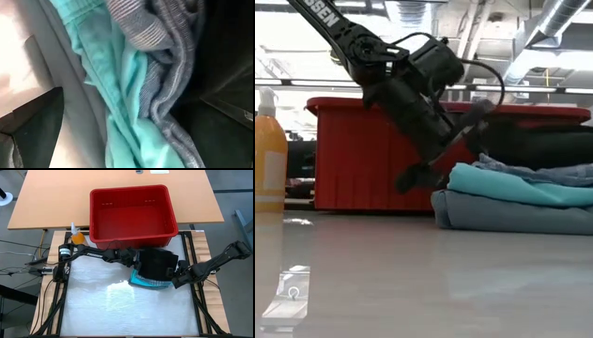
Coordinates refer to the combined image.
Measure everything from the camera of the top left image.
(1) How far is the blue-grey striped shirt at (127, 2) from the end effector fingertips? Tell me briefly.
Solution: My estimate: 5.3 centimeters.
